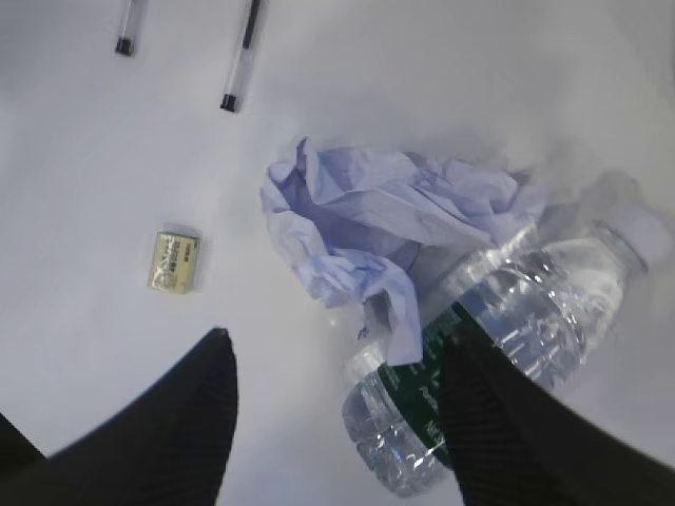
Relative to the gripper's fingertips, the closer of the paper near (x=350, y=211) and the white cap near (x=645, y=232) is the paper.
Along the image's vertical axis, the bottle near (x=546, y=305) is displaced from the paper near (x=350, y=211) in this direction: down.
Centring the bottle horizontally in the photo means moving it to the left.
